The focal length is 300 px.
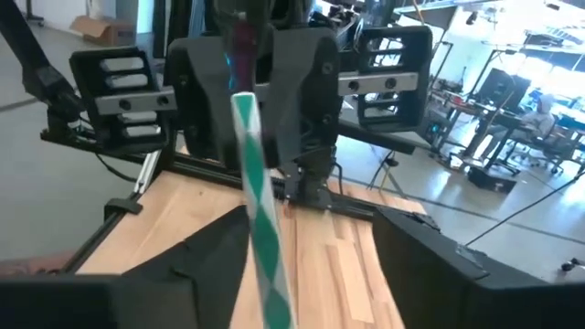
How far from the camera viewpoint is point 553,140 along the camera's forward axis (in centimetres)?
427.6

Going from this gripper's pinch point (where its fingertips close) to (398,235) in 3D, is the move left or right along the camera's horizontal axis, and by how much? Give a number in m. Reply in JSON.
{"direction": "right", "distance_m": 0.021}

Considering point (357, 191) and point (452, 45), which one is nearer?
point (357, 191)

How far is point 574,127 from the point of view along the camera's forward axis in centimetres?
423.5

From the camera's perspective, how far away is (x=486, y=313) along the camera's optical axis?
0.177ft

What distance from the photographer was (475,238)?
8.827 feet

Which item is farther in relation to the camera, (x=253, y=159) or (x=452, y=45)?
(x=452, y=45)

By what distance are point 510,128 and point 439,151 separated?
3.065 feet

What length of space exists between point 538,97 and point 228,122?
562.4 cm

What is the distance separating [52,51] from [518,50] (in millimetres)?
6548

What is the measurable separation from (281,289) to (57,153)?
2554 mm

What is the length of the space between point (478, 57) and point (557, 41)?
1010 millimetres

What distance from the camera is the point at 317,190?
0.75 meters

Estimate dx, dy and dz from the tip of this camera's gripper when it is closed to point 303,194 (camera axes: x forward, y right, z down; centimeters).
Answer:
(63.9, 2.2, 5.1)

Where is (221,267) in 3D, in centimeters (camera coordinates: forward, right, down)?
(7.3, -1.7, 2.5)

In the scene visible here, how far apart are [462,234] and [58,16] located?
6438 mm

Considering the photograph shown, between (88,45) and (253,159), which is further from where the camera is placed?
(88,45)

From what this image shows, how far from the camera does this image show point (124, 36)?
5.04 metres

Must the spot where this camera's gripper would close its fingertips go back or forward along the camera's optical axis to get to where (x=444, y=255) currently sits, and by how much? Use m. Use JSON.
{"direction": "back", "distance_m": 0.041}

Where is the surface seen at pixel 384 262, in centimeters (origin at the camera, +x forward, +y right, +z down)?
(9.6, 3.1, 3.1)

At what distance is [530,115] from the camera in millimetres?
4026

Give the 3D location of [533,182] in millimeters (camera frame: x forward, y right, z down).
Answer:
(4793, 3982, 256)

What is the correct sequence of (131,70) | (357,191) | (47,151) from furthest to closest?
(47,151) → (357,191) → (131,70)

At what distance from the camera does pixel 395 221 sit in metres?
0.09

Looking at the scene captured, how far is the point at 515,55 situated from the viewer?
4.42 m

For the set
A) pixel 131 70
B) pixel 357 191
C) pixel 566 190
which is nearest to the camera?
pixel 131 70

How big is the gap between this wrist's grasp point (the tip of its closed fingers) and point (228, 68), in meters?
0.08
